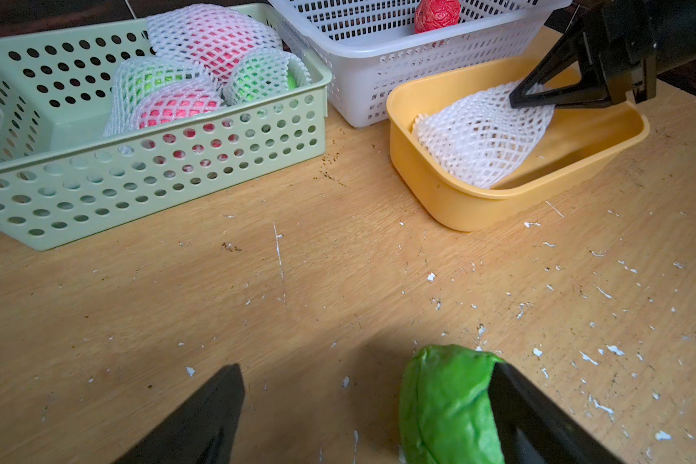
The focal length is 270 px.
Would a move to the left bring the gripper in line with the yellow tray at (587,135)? no
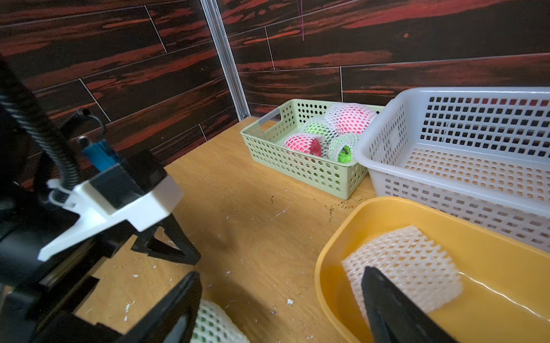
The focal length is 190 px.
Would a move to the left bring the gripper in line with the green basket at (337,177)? no
